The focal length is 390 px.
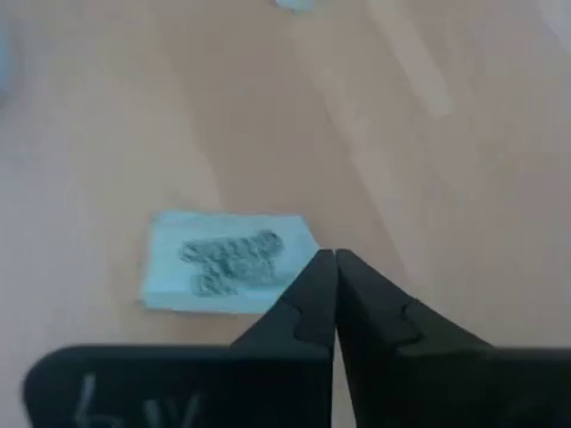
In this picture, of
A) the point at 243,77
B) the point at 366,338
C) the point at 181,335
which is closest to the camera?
the point at 366,338

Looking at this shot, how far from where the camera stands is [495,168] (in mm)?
135

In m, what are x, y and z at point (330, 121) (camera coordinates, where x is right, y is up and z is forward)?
(0.017, 0.034, 0.143)

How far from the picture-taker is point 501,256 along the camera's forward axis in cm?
12.8

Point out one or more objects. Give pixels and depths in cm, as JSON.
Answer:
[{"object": "packet", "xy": [226, 262], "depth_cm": 12.9}]

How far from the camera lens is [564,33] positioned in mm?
146

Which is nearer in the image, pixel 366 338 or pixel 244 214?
pixel 366 338

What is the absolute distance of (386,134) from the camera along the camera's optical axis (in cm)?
14.0

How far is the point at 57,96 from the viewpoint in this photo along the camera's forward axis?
15.3cm

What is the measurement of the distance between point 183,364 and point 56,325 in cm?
12.1

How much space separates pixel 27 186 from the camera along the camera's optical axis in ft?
0.473

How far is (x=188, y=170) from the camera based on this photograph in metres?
0.142

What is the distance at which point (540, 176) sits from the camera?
0.134 metres

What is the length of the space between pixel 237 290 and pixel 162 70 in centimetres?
9.1

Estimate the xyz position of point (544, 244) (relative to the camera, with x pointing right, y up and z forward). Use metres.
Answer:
(0.088, -0.010, 0.128)

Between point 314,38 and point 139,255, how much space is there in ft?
0.345

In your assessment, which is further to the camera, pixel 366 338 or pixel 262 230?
pixel 262 230

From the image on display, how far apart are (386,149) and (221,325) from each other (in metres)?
0.084
